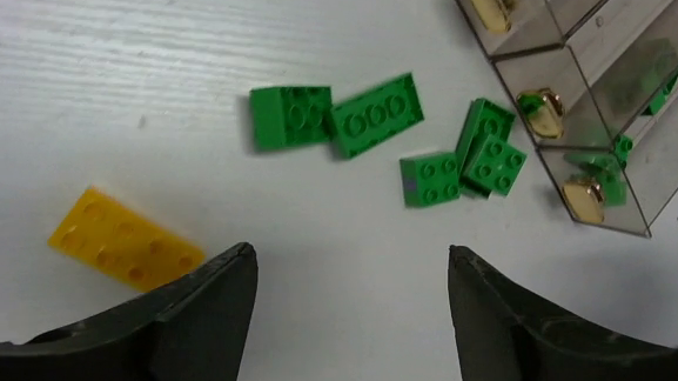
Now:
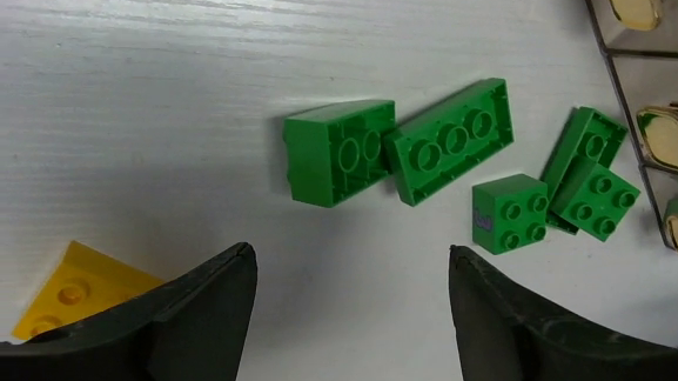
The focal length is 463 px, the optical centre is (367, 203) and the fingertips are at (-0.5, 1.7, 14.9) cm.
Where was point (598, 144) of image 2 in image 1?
[494, 126]
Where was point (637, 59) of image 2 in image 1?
[509, 60]
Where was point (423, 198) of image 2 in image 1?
[356, 155]
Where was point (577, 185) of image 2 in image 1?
[478, 152]
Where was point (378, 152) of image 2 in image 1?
[320, 121]
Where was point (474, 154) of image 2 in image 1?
[395, 129]
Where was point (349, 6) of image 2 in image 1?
[293, 22]
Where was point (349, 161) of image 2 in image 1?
[297, 121]
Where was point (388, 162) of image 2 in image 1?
[328, 130]
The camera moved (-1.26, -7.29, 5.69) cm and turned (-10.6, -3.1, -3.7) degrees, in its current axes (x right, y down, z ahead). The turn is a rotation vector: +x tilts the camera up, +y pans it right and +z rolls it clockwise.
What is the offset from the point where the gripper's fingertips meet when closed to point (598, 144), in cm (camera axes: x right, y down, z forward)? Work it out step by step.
In image 1: (494, 126)
Lens distortion: small
With the camera's turn undone = (494, 126) rotated by (10.6, 3.1, 3.7) degrees = (536, 42)
Shift in y = 42 − 144 = -102 px
Pixels from centre = 42 − 203 = -161 px
Depth = (focal length × move down − pixels from centre × move ahead) / shift = (463 × (-7.29) − (-161) × 5.69) / (-102) = (-3375.27 − (-916.09)) / (-102) = -2459.18 / (-102) = 24.1 cm
Right of the camera ≈ 12.2 cm
Down from the camera ≈ -3.1 cm
Offset = (right, down, depth) − fingertips = (12.2, -3.1, 24.1) − (-0.5, 1.7, 14.9) = (12.7, -4.8, 9.2) cm
Would closing now pinch that exact spot? no
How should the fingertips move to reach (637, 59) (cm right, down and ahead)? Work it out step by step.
In image 1: (509, 60)
Lens distortion: small
With the camera's turn undone = (509, 60) rotated by (10.6, 3.1, 3.7) degrees = (562, -33)
Shift in y = -33 − 59 = -92 px
Pixels from centre = -33 − 203 = -236 px
Depth = (focal length × move down − pixels from centre × move ahead) / shift = (463 × (-7.29) − (-236) × 5.69) / (-92) = (-3375.27 − (-1342.84)) / (-92) = -2032.43 / (-92) = 22.1 cm
Right of the camera ≈ 13.0 cm
Down from the camera ≈ -7.0 cm
Offset = (right, down, depth) − fingertips = (13.0, -7.0, 22.1) − (-0.5, 1.7, 14.9) = (13.5, -8.7, 7.2) cm
Would closing now pinch that exact spot? no
